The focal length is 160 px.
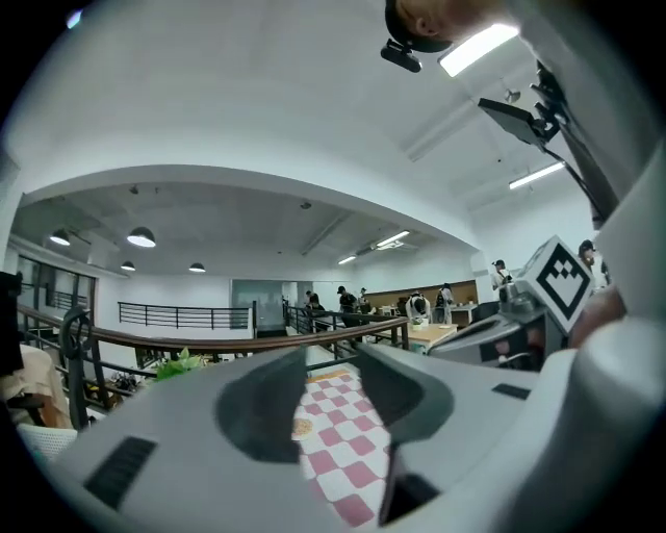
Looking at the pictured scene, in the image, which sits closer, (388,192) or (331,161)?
(331,161)

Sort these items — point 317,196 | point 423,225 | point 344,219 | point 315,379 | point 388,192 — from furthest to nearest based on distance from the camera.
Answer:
point 344,219 > point 423,225 > point 388,192 > point 317,196 > point 315,379

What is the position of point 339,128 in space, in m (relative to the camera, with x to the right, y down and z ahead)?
(0.077, -1.707, 1.541)

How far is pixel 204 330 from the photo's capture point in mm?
4550

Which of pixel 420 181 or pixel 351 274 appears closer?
pixel 420 181

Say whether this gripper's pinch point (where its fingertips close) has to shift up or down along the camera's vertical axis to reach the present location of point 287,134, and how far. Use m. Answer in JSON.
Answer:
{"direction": "up", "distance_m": 1.315}

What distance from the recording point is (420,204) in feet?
6.436

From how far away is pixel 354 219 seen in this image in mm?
4267

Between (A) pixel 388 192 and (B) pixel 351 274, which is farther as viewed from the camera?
(B) pixel 351 274

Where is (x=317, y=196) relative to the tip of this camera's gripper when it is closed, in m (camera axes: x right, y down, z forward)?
(-0.148, -0.700, 1.221)

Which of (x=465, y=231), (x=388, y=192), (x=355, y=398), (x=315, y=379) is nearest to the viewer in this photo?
(x=355, y=398)

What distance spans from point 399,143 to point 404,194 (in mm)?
1165

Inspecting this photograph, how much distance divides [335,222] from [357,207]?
2802mm

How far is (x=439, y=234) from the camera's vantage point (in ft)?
7.312

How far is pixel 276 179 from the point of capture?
1.085m

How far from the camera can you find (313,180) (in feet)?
3.926

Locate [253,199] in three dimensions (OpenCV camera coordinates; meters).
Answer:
(-1.860, -1.600, 3.245)

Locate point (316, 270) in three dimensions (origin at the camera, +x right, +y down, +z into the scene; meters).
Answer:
(-0.711, 0.091, 6.662)

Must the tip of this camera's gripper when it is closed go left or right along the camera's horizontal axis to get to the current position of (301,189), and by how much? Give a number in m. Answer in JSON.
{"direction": "left", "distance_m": 0.281}

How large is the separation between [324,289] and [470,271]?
5.230 m

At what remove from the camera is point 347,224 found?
178.20 inches

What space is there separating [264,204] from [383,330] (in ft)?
12.093

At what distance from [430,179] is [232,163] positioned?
3032 millimetres

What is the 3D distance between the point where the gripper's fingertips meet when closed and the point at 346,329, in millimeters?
1140

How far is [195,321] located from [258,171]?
6381 mm

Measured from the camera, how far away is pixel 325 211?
396.0cm

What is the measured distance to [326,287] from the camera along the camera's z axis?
656.1cm
